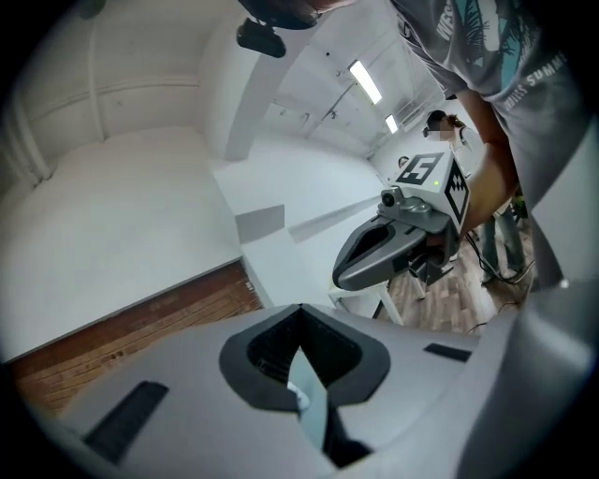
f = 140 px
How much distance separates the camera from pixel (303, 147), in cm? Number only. 224.4
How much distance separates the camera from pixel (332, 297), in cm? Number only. 119.9
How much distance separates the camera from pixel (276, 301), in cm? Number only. 88.2
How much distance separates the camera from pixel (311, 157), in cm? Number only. 218.9
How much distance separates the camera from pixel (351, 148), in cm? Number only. 372.0
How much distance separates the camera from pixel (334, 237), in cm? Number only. 169.1
